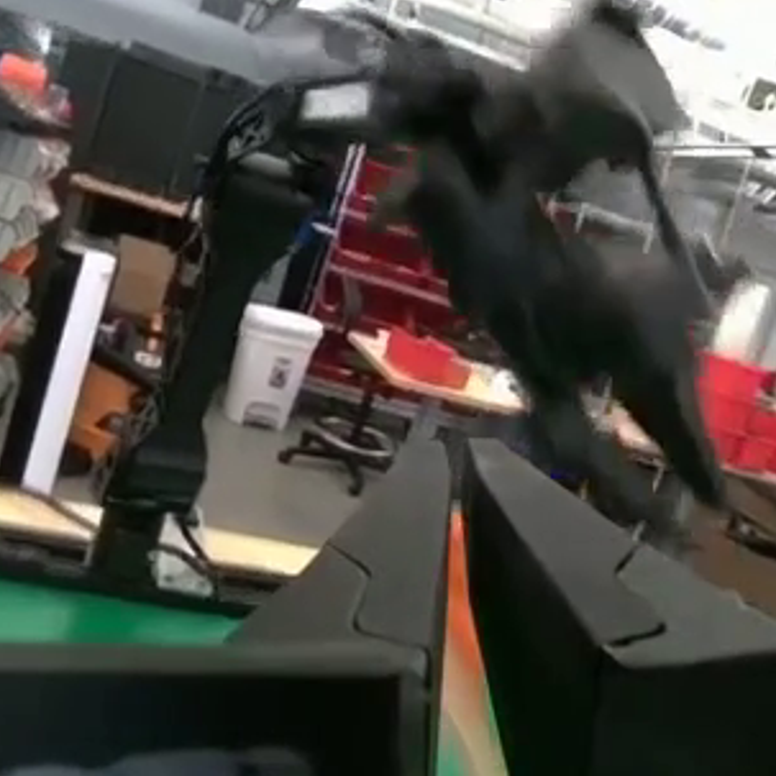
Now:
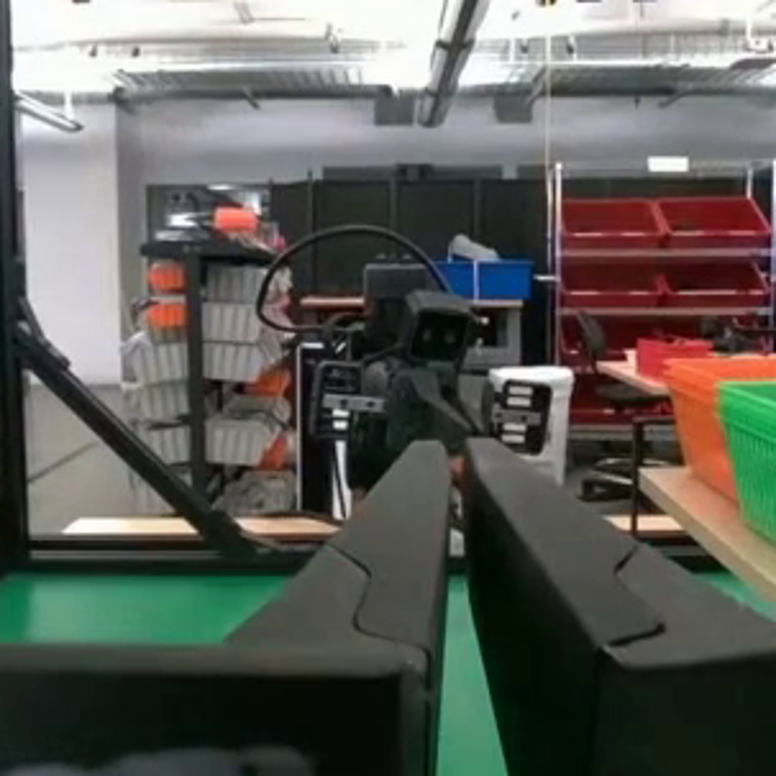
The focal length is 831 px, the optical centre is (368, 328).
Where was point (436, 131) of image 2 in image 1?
[259, 41]
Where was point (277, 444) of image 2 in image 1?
[5, 329]
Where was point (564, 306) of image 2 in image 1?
[333, 262]
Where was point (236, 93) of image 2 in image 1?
out of view
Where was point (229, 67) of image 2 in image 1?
out of view
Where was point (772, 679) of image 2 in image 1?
on the gripper
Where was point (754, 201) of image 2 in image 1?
hidden
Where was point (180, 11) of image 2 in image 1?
out of view
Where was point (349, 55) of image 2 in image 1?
out of view
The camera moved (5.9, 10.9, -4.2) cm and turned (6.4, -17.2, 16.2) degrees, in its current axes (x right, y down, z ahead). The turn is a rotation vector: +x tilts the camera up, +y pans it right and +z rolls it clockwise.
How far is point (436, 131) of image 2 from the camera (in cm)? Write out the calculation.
In image 1: (259, 41)
Lens distortion: small
Corrected for the turn = (259, 41) rotated by (-6.4, 17.2, -16.2) degrees = (446, 148)
Shift in y = 148 − 131 = 17 px
Pixels from centre = 148 − 328 = -180 px
Depth = (focal length × move down − pixels from centre × move ahead) / shift = (831 × 10.9 − (-180) × (-4.2)) / 17 = (9057.9 − 756) / 17 = 8301.9 / 17 = 488.3 cm
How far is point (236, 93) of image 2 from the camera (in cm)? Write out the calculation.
In image 1: out of view, so can't triangulate
Estimated depth ≈ 481.8 cm
